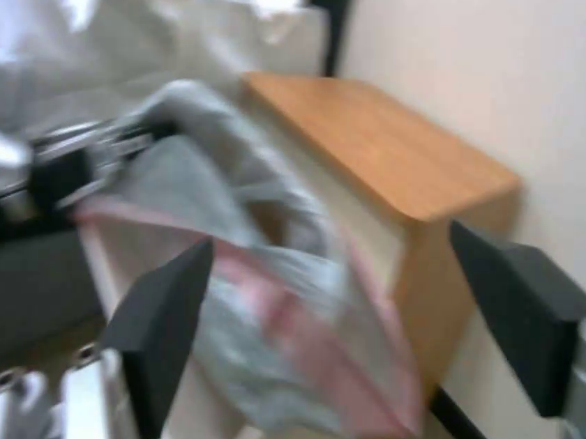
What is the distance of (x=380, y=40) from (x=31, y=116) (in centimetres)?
65.4

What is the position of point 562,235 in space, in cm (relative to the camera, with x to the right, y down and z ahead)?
(43.6, 2.0, 52.4)

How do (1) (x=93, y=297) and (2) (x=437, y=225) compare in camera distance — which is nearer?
(2) (x=437, y=225)

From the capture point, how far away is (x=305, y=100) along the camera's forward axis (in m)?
0.573

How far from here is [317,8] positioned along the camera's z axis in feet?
2.571

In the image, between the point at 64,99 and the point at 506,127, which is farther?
the point at 506,127

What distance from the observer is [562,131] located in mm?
506

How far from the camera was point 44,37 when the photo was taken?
44.1 centimetres

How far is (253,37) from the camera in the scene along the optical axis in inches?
26.56

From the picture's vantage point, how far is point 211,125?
0.959 feet

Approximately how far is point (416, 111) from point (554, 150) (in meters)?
0.257

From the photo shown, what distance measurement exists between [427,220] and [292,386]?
24.7 centimetres

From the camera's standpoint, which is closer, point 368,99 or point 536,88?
point 536,88

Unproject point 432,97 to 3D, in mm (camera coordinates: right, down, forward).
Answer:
(285, -186, 672)

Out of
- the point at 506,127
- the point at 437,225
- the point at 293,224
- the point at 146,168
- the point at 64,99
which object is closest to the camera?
the point at 293,224

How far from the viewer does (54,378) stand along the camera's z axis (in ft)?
2.196

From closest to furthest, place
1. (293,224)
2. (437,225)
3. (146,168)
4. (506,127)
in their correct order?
(293,224), (146,168), (437,225), (506,127)

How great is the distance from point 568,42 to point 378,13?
0.375 metres

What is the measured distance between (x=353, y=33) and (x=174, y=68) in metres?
0.471

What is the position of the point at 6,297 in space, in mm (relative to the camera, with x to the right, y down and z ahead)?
(-504, 103, 613)

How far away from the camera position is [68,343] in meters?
0.704

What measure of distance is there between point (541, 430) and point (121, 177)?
735 millimetres

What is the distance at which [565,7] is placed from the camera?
0.484 metres
